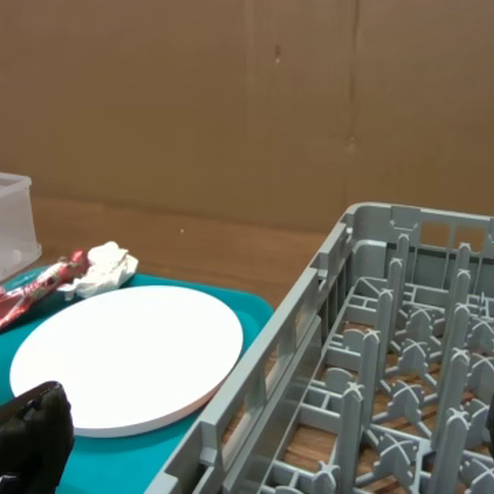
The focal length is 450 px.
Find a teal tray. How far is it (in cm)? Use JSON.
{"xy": [114, 465], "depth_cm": 29.7}
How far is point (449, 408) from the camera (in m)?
0.316
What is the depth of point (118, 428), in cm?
31.2
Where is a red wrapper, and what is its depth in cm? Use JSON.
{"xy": [2, 303], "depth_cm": 43.3}
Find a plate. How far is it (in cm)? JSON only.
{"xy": [139, 349], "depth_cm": 40.4}
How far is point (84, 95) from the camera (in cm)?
71.7
